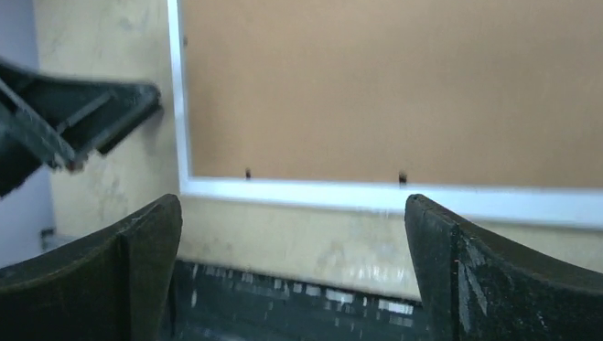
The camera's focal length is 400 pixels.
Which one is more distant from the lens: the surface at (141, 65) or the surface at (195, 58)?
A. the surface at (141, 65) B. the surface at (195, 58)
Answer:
A
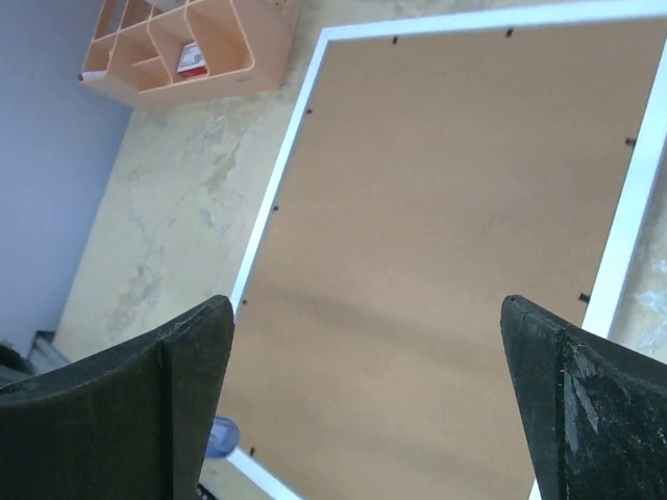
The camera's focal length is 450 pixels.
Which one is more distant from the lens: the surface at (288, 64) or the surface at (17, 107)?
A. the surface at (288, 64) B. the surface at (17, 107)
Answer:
B
